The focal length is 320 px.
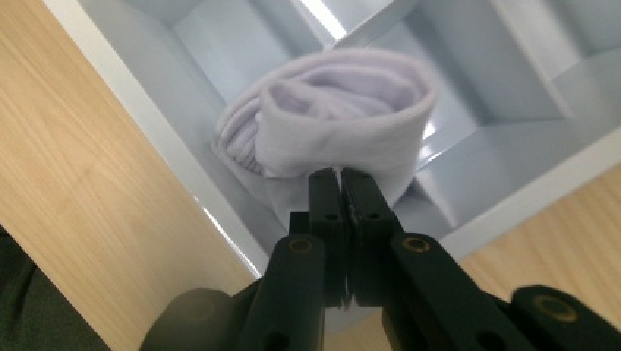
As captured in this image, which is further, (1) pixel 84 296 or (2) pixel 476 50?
(1) pixel 84 296

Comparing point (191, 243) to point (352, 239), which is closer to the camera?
point (352, 239)

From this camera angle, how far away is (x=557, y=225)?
0.590ft

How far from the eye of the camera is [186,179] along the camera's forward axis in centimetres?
10.4

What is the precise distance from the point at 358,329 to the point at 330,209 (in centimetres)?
14.7

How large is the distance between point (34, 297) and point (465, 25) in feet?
1.29

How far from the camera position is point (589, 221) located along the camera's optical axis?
0.585ft

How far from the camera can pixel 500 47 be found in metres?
0.13

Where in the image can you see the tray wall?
(506,59)

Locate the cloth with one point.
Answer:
(344, 125)

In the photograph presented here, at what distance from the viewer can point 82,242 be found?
0.20 m

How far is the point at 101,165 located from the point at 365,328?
19.0 cm

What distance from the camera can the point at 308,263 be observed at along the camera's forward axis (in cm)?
6.4

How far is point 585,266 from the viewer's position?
18.2 centimetres

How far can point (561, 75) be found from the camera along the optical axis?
0.16 metres

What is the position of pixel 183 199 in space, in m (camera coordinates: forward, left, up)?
(0.192, 0.076, -0.015)

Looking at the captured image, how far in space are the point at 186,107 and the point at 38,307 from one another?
0.29 meters

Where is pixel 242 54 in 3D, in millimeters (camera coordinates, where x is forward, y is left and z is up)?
(174, 37, 66)

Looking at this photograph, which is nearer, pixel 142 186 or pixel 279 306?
pixel 279 306
